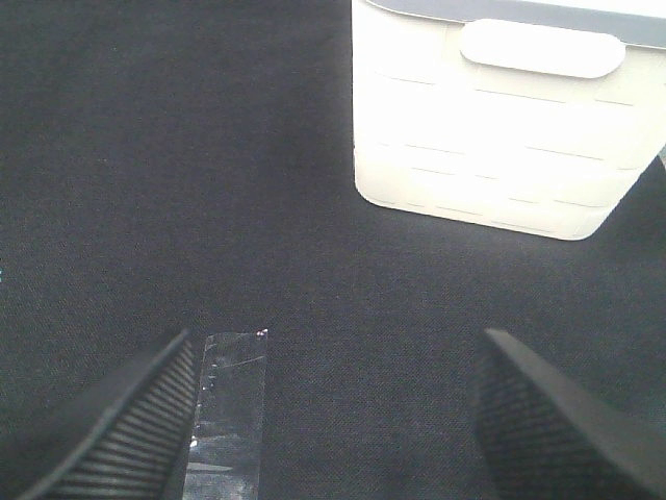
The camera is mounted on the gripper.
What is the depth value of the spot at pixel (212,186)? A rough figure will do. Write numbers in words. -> Four hundred sixty-four millimetres
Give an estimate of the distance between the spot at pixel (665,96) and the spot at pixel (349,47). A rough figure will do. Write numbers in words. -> Three hundred seventy-eight millimetres
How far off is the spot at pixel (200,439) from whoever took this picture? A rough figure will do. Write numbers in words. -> Three hundred thirty millimetres
